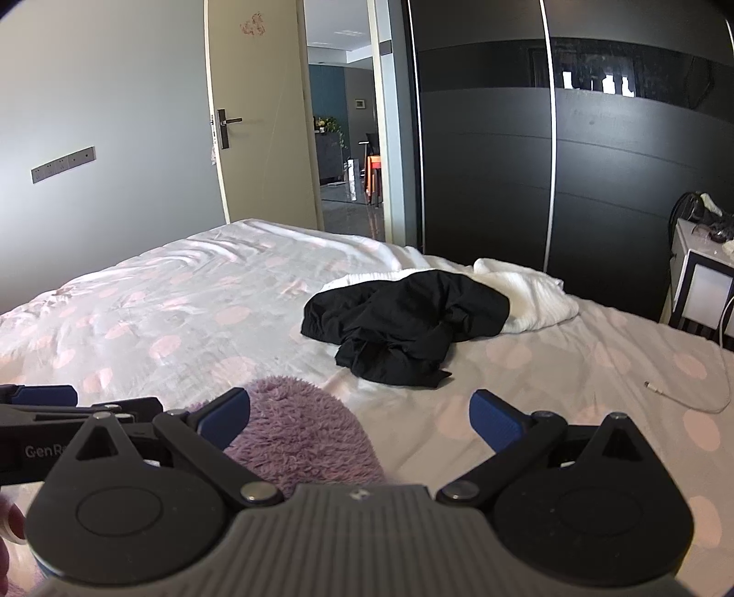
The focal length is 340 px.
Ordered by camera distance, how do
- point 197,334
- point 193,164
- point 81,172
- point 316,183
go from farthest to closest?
point 316,183 > point 193,164 > point 81,172 > point 197,334

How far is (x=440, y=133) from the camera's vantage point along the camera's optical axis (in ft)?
5.326

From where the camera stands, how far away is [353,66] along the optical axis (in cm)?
508.6

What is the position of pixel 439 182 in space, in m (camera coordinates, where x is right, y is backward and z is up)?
(0.426, -1.764, 0.690)

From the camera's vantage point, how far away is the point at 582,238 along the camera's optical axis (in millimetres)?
1272

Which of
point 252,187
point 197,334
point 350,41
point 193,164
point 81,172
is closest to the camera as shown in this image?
point 197,334

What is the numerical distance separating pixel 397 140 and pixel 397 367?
5.526 feet

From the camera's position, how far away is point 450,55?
135.9cm

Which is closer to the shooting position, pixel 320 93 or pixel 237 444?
pixel 237 444

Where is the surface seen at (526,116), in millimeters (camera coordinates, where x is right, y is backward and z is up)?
(742, -1240, 860)

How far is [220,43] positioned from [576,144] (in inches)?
82.07

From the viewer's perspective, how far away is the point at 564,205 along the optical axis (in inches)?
50.58

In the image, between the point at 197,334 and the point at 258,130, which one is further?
the point at 258,130

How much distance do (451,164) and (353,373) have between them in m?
1.537

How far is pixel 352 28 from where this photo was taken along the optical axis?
3759 mm

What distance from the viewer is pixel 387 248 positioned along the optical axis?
880mm

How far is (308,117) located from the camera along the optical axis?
2.235 meters

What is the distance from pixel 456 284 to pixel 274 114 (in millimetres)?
2094

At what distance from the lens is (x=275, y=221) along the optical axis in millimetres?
2297

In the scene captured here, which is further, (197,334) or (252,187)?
(252,187)

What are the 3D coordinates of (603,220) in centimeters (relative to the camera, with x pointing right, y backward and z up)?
(103.7, -116.4, 37.3)

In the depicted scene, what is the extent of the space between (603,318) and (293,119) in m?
2.304

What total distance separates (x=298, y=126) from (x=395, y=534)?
257.3 centimetres
